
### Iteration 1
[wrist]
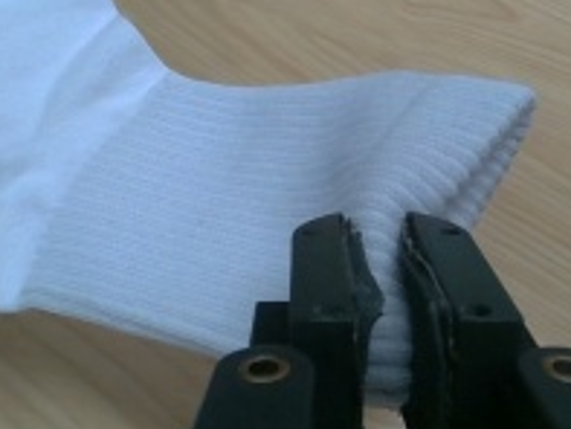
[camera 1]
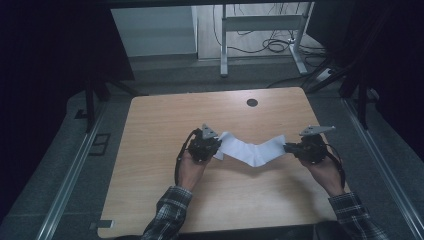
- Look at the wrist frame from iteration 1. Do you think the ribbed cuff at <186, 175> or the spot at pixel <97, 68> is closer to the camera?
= ribbed cuff at <186, 175>

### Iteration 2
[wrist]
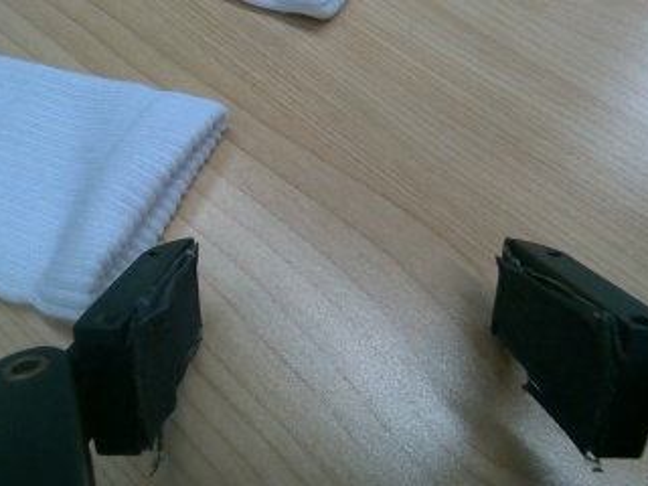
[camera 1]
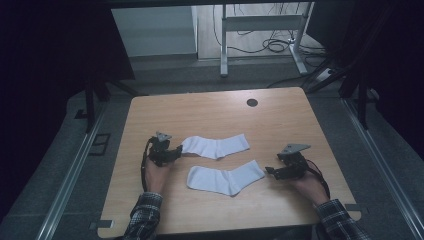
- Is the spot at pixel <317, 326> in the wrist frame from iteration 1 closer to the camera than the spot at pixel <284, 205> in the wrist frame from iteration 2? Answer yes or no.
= Yes.
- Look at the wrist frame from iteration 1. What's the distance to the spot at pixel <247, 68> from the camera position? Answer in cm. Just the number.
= 24.7
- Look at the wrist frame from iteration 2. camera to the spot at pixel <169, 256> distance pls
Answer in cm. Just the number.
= 8.3
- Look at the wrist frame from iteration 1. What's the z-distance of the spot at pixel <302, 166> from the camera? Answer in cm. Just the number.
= 13.5
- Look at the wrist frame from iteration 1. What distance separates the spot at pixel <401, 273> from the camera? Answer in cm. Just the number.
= 9.5
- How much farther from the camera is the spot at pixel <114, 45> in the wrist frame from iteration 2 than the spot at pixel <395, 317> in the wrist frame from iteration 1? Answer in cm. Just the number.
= 5.9
